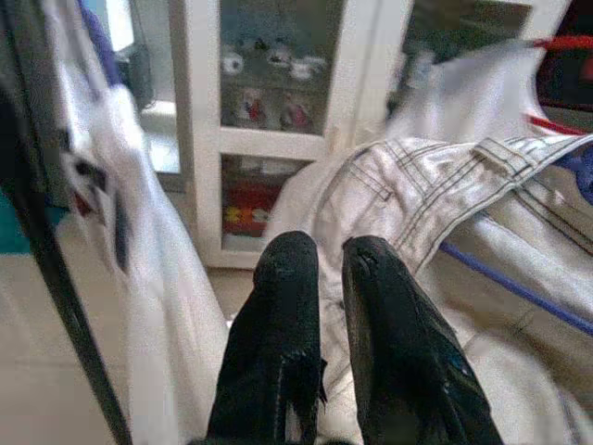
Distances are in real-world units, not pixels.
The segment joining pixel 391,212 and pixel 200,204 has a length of 743 mm.
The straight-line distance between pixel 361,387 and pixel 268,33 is 886 mm.
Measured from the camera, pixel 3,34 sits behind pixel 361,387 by 796 mm.
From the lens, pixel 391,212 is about 274 mm away.
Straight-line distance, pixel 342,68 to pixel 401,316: 801 mm.
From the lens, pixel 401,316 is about 65 mm away.
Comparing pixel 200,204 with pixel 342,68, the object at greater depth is pixel 200,204.
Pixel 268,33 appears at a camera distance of 827 mm.
